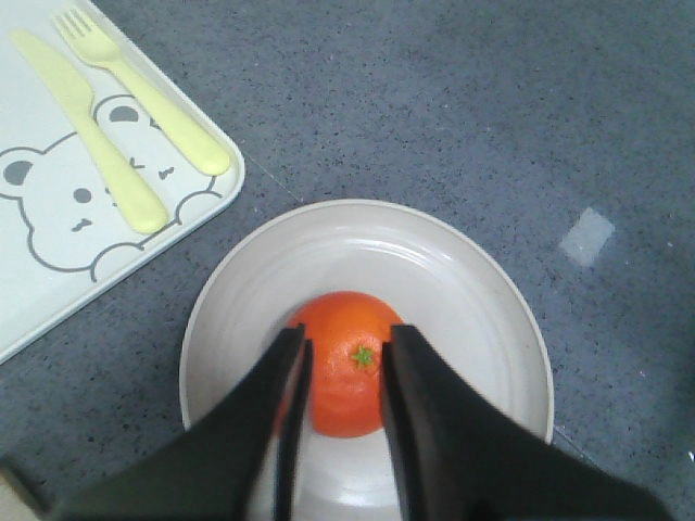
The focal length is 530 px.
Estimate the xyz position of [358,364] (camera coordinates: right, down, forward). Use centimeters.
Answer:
(0.5, 5.8, 24.4)

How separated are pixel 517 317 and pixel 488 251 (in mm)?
57

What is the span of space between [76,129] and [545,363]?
0.309 metres

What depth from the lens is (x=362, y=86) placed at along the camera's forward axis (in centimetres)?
40.0

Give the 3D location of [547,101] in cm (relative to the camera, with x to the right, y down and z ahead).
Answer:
(16.1, -10.9, 43.2)

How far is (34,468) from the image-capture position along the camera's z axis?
25.1 cm

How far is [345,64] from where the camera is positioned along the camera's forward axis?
0.406 m

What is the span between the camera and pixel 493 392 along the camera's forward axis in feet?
1.012

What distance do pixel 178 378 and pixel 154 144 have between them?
14.6cm

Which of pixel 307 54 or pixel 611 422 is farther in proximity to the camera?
pixel 307 54

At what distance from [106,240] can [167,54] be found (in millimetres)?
149

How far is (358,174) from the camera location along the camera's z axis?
1.195 feet

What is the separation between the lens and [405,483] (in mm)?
96

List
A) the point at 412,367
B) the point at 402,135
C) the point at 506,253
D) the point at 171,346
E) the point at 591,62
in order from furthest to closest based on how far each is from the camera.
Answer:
the point at 591,62
the point at 402,135
the point at 506,253
the point at 171,346
the point at 412,367

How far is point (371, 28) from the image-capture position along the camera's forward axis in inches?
16.90

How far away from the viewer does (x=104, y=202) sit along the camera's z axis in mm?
312

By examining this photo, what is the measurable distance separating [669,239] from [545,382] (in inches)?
6.95

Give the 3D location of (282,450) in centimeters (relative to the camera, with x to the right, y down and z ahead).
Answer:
(-1.1, 3.6, 8.9)

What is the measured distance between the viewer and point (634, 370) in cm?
33.9

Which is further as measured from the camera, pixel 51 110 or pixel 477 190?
pixel 477 190

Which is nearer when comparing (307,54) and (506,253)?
(506,253)

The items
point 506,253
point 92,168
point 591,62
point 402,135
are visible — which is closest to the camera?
point 92,168
